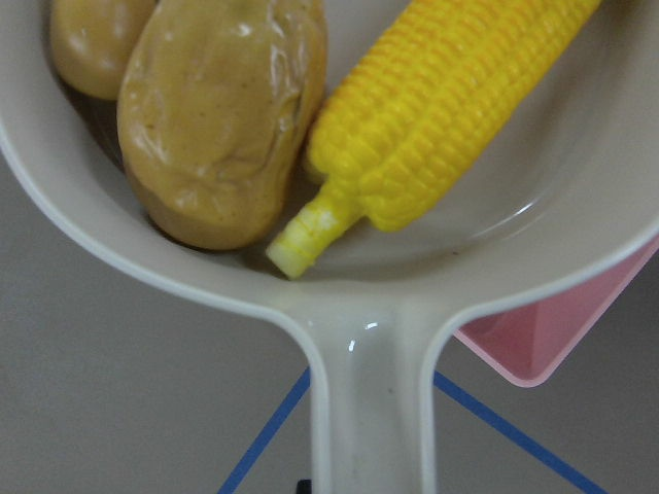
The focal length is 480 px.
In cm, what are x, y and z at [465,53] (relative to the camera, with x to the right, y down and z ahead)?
(4.0, -5.7, 14.0)

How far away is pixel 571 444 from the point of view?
0.361 metres

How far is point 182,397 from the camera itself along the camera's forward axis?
1.253ft

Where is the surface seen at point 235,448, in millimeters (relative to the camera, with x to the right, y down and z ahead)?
(-75, 157, 378)

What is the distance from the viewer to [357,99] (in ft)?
0.463

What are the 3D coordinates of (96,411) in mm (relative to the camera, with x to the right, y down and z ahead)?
(-189, 131, 386)

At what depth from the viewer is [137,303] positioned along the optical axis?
0.386 metres

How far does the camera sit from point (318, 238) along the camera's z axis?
0.150 meters

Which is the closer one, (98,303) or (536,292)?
(536,292)

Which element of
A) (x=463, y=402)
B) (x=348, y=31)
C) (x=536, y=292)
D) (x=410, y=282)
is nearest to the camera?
(x=536, y=292)

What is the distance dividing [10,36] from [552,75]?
0.597 feet

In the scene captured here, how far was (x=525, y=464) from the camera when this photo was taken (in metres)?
0.363

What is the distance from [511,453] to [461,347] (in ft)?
0.288

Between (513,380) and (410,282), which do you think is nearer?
(410,282)

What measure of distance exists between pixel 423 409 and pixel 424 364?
0.038 feet

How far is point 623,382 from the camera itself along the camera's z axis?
360 millimetres

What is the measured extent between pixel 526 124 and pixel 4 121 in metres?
0.168

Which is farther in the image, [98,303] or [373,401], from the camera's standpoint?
[98,303]

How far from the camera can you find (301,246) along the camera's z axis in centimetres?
15.0

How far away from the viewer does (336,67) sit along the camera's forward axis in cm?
17.4

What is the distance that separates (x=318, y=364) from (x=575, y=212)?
9.7 cm

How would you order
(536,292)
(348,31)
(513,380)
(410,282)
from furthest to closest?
(513,380)
(348,31)
(410,282)
(536,292)

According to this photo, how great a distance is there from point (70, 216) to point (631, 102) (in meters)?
0.178
